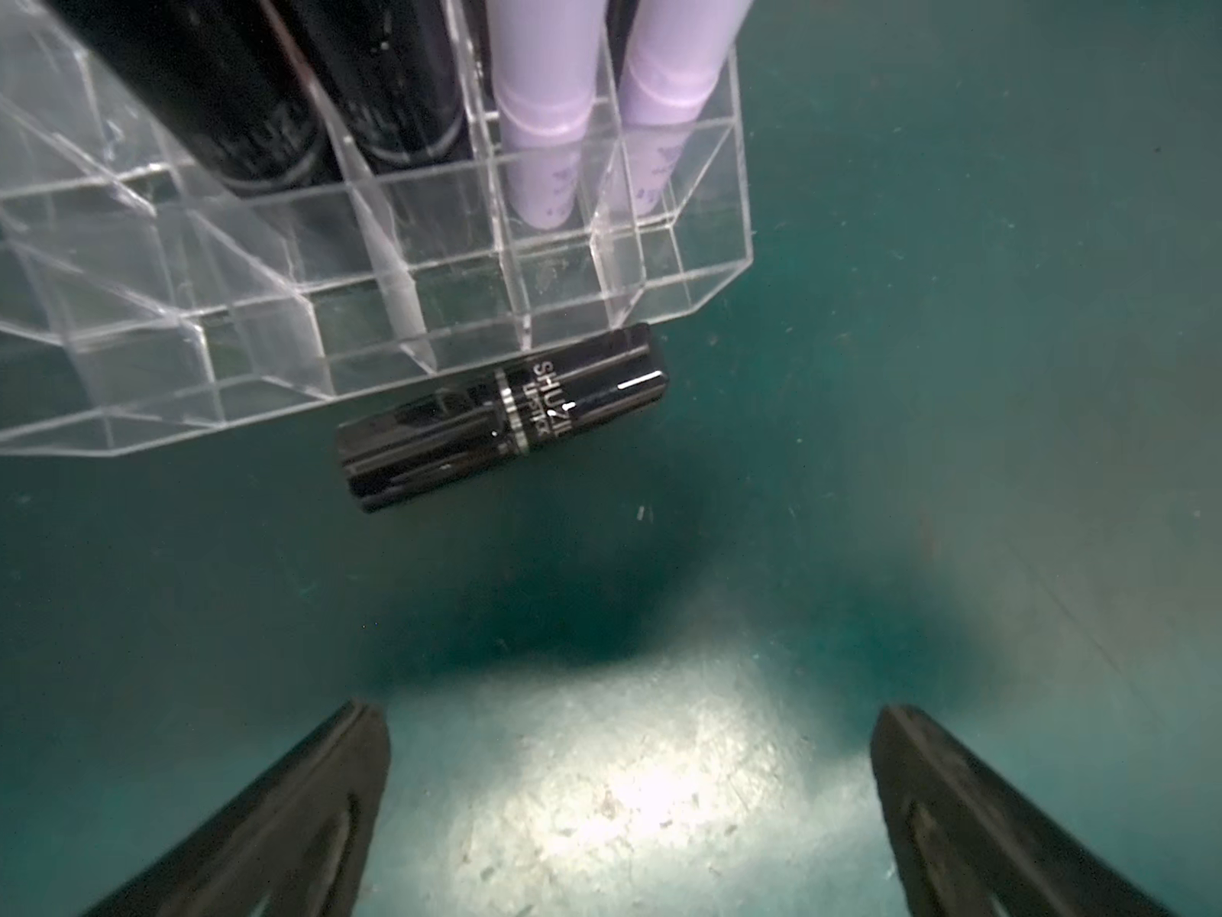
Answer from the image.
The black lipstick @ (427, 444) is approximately 0.7 inches in width.
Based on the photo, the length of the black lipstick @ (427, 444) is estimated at 3.0 inches.
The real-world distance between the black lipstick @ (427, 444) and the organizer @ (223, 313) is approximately 2.2 inches.
